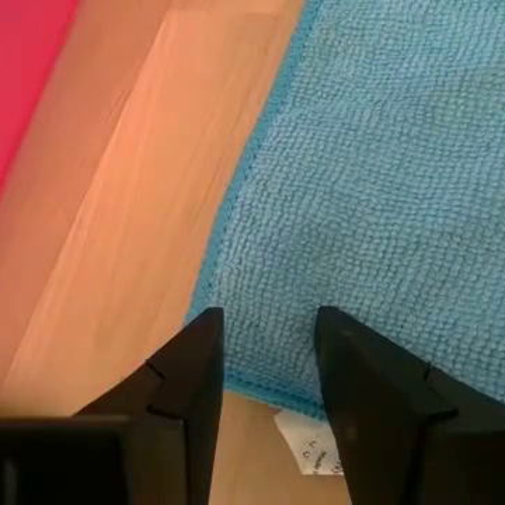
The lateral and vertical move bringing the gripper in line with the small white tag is one centimetre right and two centimetres down.
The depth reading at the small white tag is eleven centimetres.
